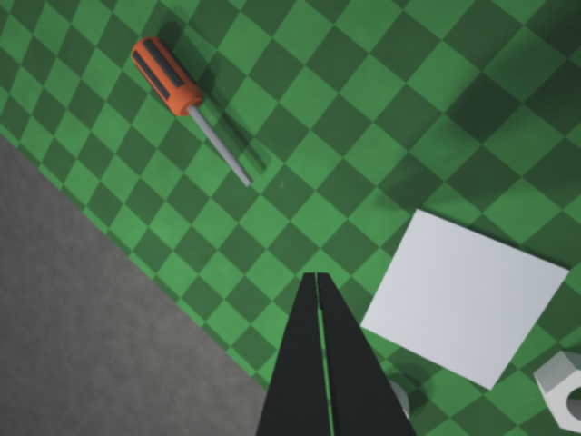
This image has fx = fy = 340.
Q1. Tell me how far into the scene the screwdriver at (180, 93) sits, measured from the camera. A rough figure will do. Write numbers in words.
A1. Twenty-three centimetres.

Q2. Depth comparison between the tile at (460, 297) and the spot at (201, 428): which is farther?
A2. The spot at (201, 428).

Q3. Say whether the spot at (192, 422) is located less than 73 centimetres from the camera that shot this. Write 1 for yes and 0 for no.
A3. 0

